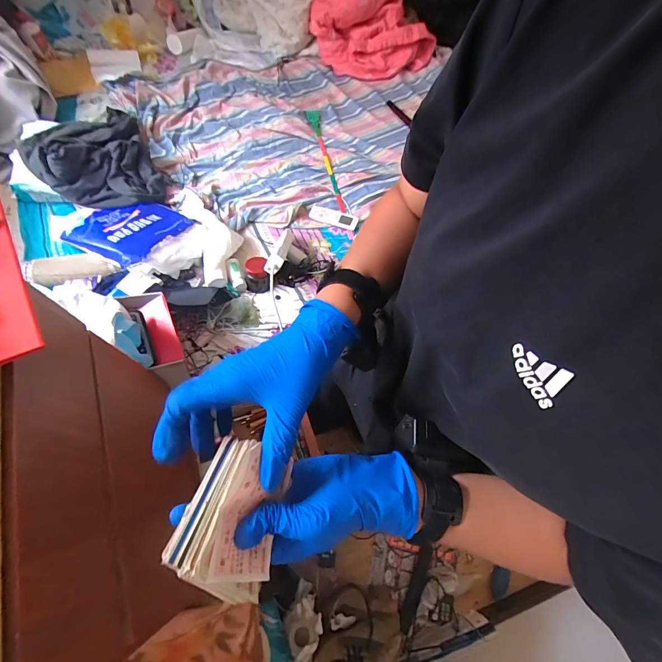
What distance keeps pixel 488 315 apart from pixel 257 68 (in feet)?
6.108

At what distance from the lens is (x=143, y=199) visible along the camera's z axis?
1098 millimetres

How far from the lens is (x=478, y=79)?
202 millimetres

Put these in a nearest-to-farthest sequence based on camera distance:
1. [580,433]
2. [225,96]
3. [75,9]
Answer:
[580,433] → [225,96] → [75,9]

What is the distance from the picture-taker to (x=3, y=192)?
1.146 metres

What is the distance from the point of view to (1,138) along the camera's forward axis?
1204 millimetres

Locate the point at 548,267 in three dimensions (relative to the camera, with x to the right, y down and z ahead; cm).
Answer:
(11.5, -3.4, 18.2)

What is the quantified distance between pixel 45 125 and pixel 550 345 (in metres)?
1.706

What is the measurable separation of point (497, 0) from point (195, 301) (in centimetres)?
90.6

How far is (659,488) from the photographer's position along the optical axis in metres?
0.179

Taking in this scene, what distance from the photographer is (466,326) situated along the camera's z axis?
0.231 meters

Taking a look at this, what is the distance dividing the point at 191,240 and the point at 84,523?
863 mm

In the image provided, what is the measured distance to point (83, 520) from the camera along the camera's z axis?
0.345 metres

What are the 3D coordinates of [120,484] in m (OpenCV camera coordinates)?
(-0.265, 0.193, 0.435)

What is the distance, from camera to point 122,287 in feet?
3.116

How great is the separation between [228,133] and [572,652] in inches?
75.53

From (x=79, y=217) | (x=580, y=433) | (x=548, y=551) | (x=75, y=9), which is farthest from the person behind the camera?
(x=75, y=9)

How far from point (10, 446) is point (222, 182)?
3.746ft

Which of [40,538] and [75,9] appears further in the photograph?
[75,9]

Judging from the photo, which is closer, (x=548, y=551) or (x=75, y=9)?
(x=548, y=551)

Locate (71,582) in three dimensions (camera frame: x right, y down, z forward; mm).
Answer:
(-233, 226, 310)

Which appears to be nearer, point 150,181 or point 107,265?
point 107,265

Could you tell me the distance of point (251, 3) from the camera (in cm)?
160.4
